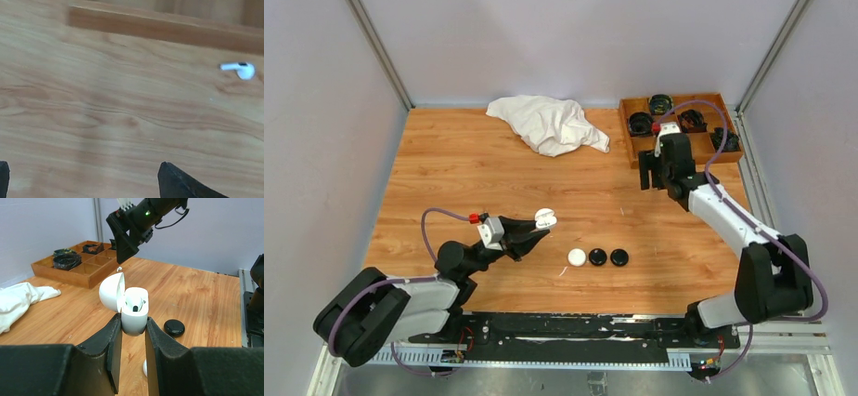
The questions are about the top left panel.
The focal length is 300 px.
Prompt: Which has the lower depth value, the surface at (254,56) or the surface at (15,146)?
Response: The surface at (15,146)

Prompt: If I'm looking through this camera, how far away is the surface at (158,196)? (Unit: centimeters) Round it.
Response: ~29 cm

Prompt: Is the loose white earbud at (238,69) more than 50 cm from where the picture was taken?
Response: No

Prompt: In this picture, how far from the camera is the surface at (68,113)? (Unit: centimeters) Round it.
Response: ~27 cm

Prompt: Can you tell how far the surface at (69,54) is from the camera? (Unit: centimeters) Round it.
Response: ~28 cm

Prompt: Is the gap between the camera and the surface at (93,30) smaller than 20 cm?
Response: No

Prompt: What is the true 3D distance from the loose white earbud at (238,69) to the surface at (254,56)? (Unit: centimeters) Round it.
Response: ~3 cm

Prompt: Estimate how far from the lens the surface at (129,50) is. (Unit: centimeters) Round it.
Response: ~29 cm

